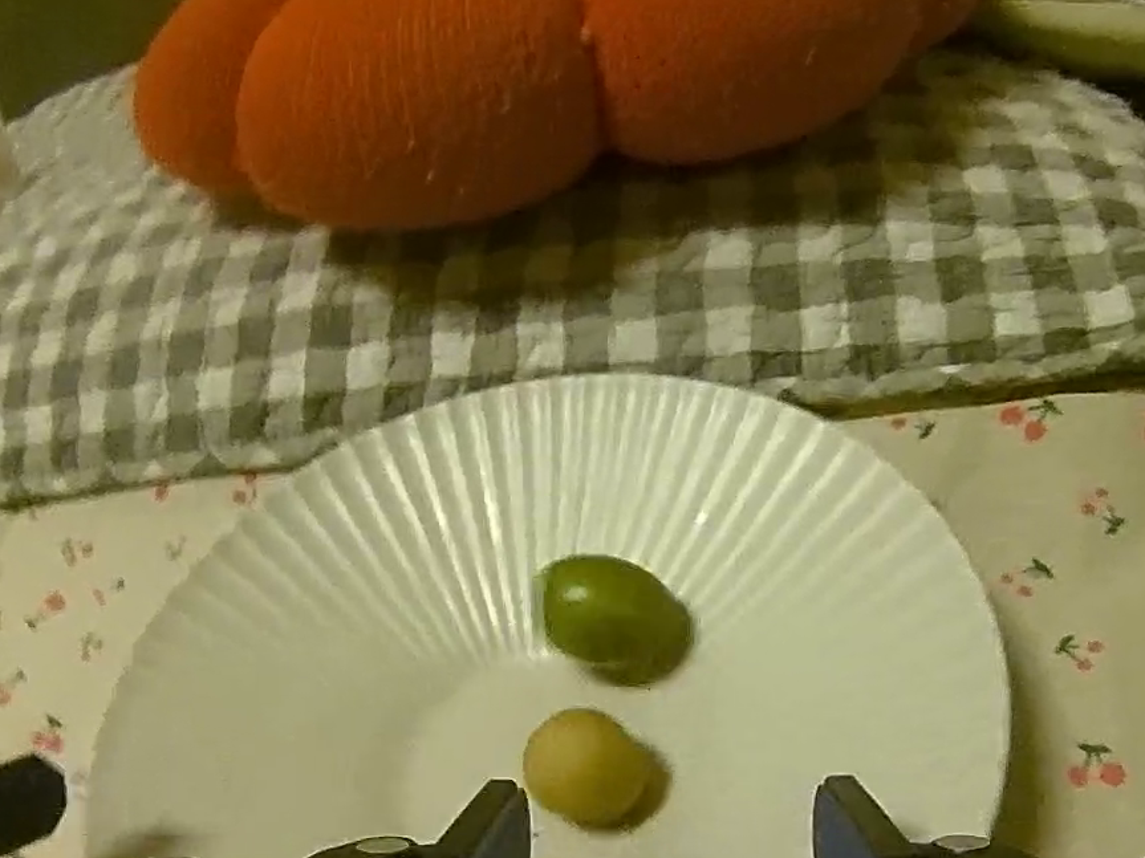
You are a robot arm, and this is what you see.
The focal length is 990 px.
If the photo is cropped starting at the lower edge, would the green fruit at (608,613) be removed before the small yellow fruit at (587,769)?
No
If the image is covered over from the top downward, is the small yellow fruit at (587,769) hidden before the green fruit at (608,613)?
No
